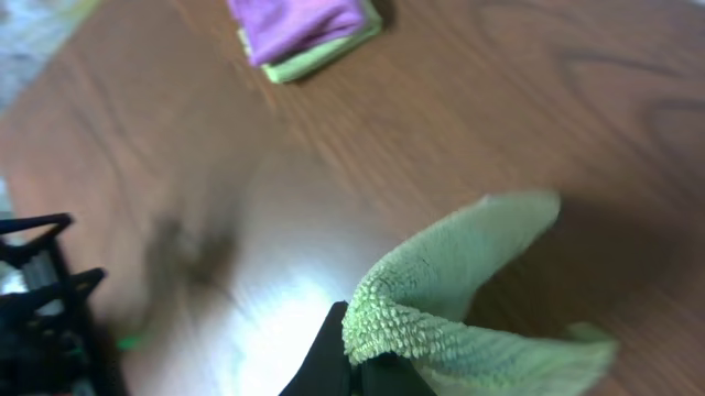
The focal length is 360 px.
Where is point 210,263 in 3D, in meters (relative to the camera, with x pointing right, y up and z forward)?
(-0.171, -0.083, 0.440)

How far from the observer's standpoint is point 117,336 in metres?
0.468

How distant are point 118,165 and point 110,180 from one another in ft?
0.086

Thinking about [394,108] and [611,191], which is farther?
[394,108]

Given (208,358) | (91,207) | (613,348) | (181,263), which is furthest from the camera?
(91,207)

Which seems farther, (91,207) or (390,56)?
(91,207)

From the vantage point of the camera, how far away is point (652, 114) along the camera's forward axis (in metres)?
0.310

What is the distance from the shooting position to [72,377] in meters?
0.432

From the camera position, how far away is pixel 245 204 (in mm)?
442

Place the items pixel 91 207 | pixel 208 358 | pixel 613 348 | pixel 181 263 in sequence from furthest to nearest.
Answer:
pixel 91 207
pixel 181 263
pixel 208 358
pixel 613 348

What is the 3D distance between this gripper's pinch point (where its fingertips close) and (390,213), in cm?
28.3

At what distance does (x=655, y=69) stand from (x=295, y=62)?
0.356 m

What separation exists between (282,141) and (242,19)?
153mm

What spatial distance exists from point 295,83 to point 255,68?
7.4 cm

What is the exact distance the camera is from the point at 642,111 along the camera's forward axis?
0.313 m

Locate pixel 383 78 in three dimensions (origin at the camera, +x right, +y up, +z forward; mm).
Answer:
(40, 136, 412)

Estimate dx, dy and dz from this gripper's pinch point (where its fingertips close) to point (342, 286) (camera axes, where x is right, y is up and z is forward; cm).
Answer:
(-0.7, -6.0, 28.0)

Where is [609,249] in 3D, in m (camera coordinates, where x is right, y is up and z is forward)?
(0.220, -0.045, 0.300)

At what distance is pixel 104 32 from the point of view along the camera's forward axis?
24.97 inches

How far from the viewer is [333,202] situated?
15.74 inches

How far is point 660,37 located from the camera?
32.1 cm

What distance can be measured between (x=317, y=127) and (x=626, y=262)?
0.330 metres

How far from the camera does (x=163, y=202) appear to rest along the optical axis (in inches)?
19.32

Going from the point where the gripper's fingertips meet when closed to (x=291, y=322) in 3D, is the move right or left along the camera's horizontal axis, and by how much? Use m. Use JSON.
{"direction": "left", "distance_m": 0.062}

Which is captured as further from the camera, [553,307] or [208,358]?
[208,358]

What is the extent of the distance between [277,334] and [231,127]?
271mm

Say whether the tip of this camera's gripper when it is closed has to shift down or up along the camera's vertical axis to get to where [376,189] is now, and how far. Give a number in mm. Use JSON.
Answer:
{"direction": "up", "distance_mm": 42}
